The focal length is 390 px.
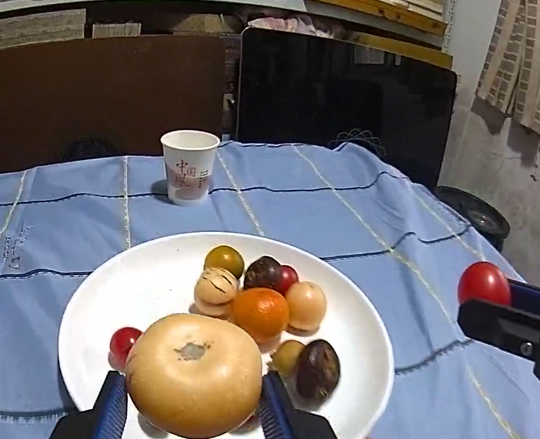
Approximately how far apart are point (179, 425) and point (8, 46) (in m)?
1.343

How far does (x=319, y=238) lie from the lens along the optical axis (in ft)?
1.581

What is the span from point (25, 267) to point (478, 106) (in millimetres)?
1804

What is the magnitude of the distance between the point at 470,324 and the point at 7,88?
130.8 cm

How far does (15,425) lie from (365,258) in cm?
40.1

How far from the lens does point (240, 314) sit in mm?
293

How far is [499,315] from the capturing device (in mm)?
142

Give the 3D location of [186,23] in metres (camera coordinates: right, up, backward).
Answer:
(-0.255, 0.694, -1.233)

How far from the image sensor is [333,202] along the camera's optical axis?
0.573 metres

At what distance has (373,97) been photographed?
4.699 feet

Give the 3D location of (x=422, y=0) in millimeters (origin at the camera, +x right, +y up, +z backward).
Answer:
(682, 939, -1391)

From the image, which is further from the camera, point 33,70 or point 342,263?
point 33,70

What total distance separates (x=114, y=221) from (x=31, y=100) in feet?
2.947

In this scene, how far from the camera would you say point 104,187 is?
0.508 meters

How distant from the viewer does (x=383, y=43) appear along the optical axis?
1401mm

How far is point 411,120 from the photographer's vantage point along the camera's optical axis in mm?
1553

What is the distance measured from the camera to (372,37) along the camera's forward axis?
138.3 centimetres

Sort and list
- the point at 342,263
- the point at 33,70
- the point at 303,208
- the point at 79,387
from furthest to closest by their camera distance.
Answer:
the point at 33,70 → the point at 303,208 → the point at 342,263 → the point at 79,387

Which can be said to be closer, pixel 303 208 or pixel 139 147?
pixel 303 208

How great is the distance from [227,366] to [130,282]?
0.247 metres

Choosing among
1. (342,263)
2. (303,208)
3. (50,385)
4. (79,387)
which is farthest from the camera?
(303,208)

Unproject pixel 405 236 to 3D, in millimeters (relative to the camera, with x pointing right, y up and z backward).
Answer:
(176, -16, -486)
